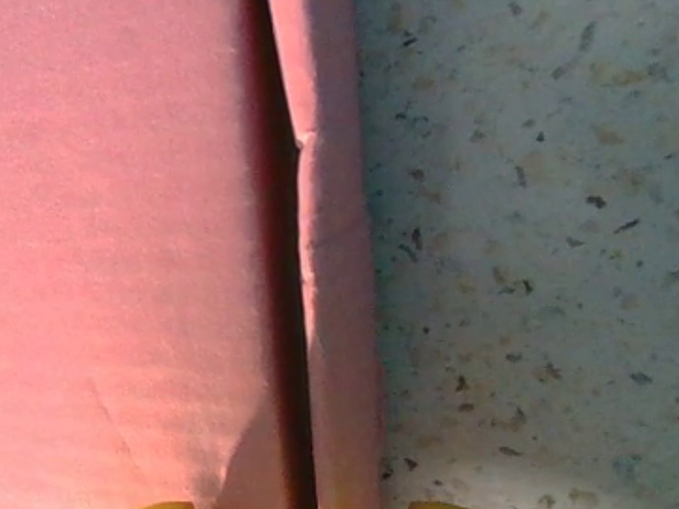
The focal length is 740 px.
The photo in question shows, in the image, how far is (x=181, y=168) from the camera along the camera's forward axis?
0.307 ft

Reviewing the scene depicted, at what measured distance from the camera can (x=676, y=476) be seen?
99mm

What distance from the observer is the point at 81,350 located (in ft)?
0.339

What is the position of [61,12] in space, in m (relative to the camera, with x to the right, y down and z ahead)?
(-0.038, -0.033, 0.098)

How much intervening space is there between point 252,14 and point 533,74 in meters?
0.037

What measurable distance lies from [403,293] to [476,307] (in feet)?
0.035

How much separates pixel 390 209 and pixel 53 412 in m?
0.058

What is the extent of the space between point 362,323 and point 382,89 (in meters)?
0.033

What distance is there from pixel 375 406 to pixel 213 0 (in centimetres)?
5.9

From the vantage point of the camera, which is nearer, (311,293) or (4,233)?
(311,293)

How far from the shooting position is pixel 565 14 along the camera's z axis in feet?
0.313

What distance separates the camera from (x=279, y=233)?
91 mm

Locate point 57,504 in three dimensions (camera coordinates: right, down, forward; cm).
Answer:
(-4.3, 3.8, 10.9)

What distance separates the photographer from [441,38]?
0.101 meters

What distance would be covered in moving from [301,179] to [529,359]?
4.2 cm

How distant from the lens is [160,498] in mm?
100

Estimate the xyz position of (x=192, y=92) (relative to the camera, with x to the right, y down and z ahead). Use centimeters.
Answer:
(-1.8, -2.0, 9.2)

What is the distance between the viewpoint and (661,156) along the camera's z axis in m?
0.094

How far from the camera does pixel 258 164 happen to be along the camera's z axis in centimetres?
9.0
